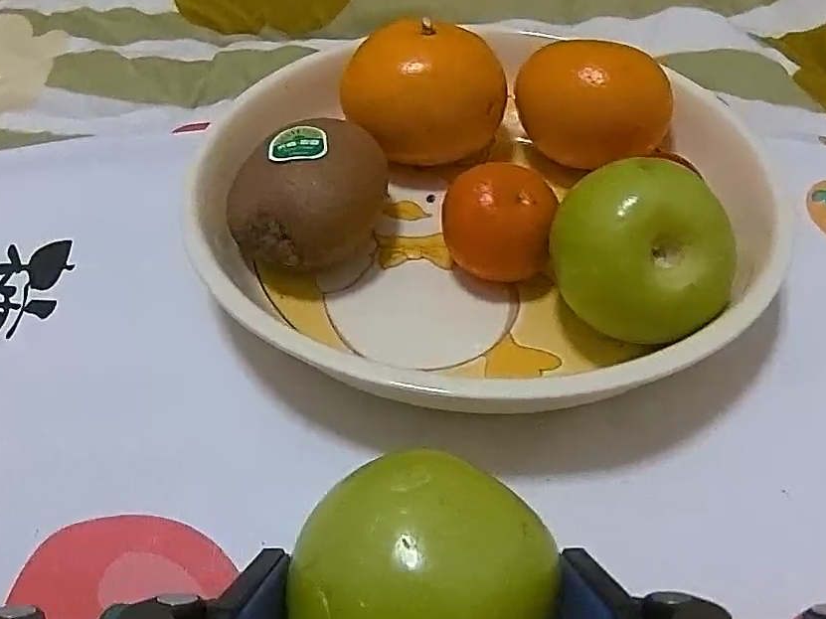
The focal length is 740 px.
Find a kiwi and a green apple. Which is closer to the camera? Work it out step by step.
Kiwi: pixel (304, 201), depth ≈ 20.8 cm
Green apple: pixel (425, 577), depth ≈ 11.6 cm
Comparison: 11.6 < 20.8
Closer to the camera: green apple
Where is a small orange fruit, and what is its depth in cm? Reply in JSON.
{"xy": [425, 88], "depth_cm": 23.9}
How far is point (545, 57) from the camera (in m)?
0.247
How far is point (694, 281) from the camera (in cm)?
18.1
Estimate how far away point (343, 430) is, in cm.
20.5
